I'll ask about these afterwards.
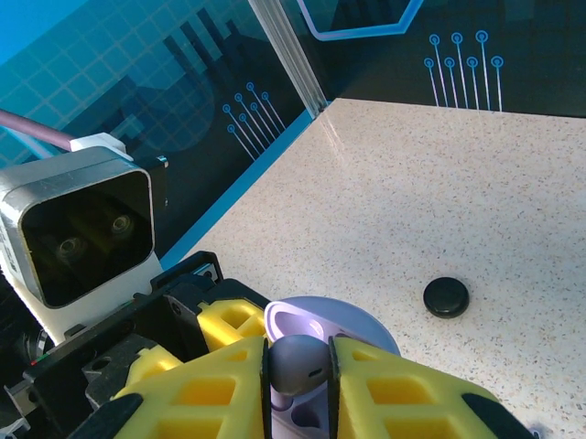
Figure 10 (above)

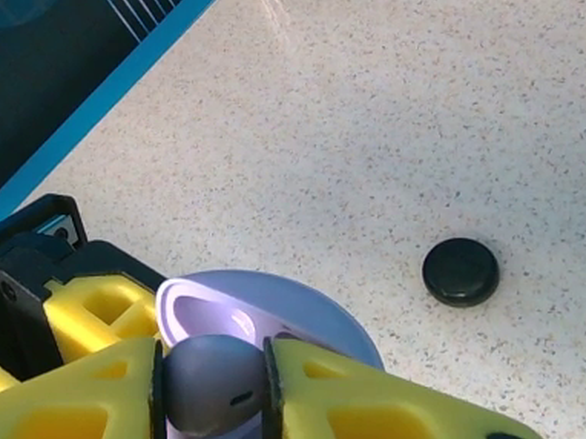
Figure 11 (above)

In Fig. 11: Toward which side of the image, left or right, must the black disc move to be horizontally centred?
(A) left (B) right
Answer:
A
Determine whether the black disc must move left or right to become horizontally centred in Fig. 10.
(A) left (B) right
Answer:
A
